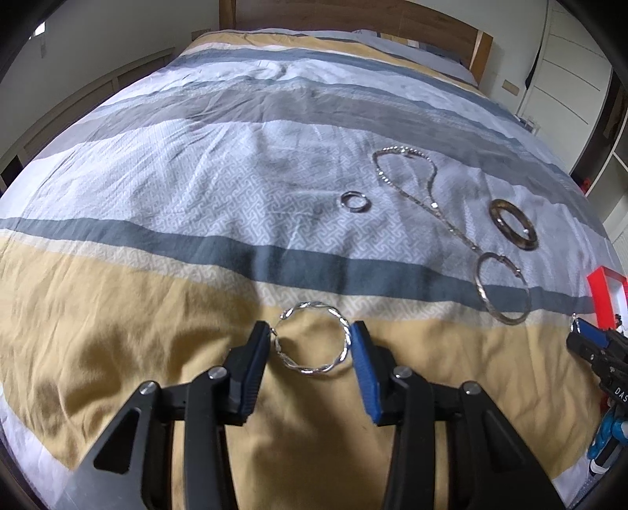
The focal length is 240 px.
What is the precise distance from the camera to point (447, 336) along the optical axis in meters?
0.125

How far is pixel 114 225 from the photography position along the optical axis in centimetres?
14.2

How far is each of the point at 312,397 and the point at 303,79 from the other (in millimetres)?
524

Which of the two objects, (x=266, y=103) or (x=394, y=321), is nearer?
(x=394, y=321)

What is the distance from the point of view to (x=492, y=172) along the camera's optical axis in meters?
0.254

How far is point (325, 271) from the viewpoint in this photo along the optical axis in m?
0.144

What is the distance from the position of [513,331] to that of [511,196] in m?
0.207

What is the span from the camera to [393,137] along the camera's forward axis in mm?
255

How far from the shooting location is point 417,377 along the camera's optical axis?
2.83 inches

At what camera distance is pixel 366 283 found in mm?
141

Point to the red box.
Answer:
(603, 292)

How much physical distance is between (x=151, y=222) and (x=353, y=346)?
0.161 m

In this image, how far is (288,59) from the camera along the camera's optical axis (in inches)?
23.05

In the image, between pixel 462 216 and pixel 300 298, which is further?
pixel 462 216

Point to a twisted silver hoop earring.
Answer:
[314,338]

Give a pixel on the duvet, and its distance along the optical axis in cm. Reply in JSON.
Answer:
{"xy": [117, 334], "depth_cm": 10.1}

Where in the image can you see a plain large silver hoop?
(502, 288)

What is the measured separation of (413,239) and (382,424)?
0.132m

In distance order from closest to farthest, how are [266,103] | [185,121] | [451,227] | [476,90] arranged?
[451,227] < [185,121] < [266,103] < [476,90]

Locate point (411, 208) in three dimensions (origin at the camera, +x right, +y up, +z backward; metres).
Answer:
(0.083, 0.046, -0.183)

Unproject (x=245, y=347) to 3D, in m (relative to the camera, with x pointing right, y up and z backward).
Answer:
(-0.027, -0.034, -0.093)
